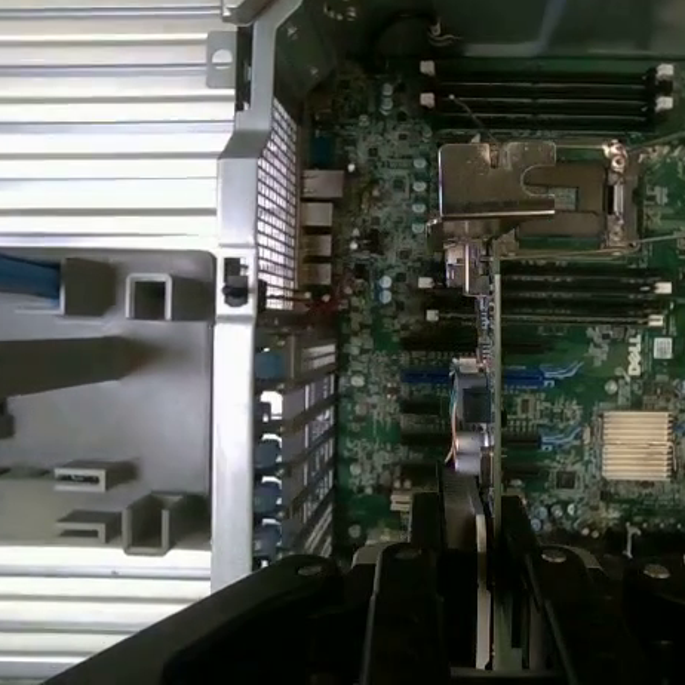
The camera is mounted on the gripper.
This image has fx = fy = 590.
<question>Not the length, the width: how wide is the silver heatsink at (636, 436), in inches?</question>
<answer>~1.7 in</answer>
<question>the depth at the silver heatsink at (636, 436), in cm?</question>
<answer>~37.0 cm</answer>
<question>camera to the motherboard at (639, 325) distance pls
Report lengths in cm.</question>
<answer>~37.1 cm</answer>
